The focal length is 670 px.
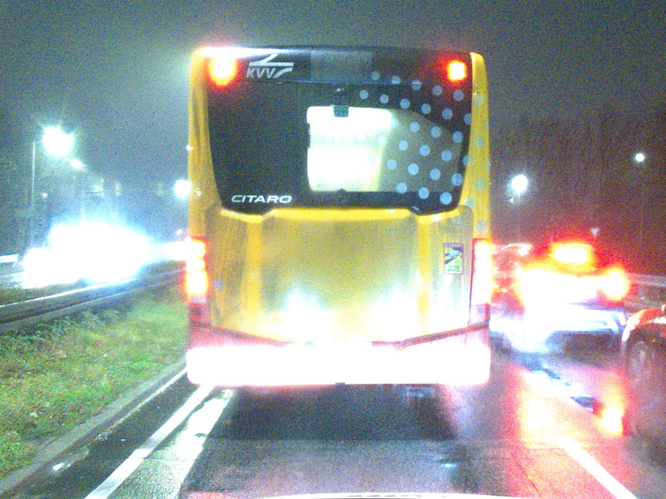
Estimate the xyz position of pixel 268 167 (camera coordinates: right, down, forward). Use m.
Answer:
(-0.51, -0.62, 5.35)

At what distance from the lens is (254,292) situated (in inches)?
210

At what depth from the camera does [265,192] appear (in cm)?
538

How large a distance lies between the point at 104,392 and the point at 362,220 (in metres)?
3.07

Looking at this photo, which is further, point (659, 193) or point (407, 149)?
point (659, 193)

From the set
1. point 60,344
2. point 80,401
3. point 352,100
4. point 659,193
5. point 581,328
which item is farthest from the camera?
point 659,193

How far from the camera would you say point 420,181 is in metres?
5.36

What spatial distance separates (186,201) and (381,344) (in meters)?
1.87

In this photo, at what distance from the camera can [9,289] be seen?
8.13 meters

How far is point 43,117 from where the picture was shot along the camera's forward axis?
2181 inches

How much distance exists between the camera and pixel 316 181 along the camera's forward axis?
211 inches

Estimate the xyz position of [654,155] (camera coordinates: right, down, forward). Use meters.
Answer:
(18.39, -5.13, 37.64)

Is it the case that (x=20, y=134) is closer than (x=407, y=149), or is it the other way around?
(x=407, y=149)

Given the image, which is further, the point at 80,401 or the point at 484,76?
the point at 80,401

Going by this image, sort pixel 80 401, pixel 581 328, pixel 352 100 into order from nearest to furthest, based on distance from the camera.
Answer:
pixel 352 100 < pixel 80 401 < pixel 581 328

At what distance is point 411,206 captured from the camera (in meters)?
5.41

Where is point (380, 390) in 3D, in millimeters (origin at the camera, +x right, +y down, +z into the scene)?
(371, 1061, 5288)

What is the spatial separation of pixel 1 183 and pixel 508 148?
37.6 metres

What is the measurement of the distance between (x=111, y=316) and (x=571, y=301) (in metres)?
7.18

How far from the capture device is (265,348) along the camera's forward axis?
17.6 feet

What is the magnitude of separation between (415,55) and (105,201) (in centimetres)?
6816

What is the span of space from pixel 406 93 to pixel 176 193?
1.96 m

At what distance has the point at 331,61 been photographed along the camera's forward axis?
538 centimetres
